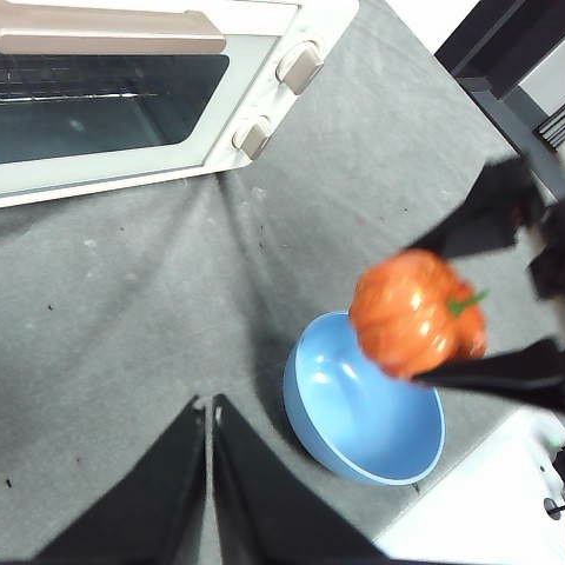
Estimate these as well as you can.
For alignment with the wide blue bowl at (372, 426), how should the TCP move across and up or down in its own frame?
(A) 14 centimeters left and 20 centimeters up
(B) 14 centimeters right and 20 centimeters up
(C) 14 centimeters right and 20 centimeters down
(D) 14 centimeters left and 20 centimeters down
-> C
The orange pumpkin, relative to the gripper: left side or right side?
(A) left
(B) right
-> B
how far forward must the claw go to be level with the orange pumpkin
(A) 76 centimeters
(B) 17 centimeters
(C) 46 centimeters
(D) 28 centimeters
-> B
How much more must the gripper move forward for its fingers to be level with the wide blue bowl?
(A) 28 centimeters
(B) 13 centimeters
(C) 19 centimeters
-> A
